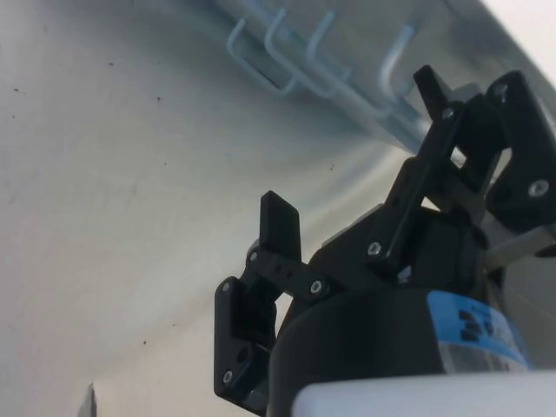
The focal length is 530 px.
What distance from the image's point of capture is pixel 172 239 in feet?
1.703

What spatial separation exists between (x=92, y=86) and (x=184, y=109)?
0.079 m

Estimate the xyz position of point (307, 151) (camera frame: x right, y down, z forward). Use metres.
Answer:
(0.028, -0.067, 0.533)

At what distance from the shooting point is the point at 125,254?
509mm

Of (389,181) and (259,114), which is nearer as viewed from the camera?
(259,114)

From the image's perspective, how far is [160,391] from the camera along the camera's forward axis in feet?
1.895

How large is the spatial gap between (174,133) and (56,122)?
98 millimetres

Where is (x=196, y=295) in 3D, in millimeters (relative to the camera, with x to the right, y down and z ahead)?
(-86, 81, 550)

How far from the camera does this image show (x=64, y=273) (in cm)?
49.6

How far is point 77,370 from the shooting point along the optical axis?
0.537 metres

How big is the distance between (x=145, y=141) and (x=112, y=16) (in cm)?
10.5

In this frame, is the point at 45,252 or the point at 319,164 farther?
the point at 319,164

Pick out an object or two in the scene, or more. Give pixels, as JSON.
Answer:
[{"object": "handles", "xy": [304, 62]}]

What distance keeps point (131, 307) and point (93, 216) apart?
0.339 ft

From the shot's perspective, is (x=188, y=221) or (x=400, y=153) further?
(x=400, y=153)

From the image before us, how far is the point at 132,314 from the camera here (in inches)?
21.04

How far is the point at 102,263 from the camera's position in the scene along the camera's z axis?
50.5 cm

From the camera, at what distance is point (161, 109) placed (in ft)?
1.552
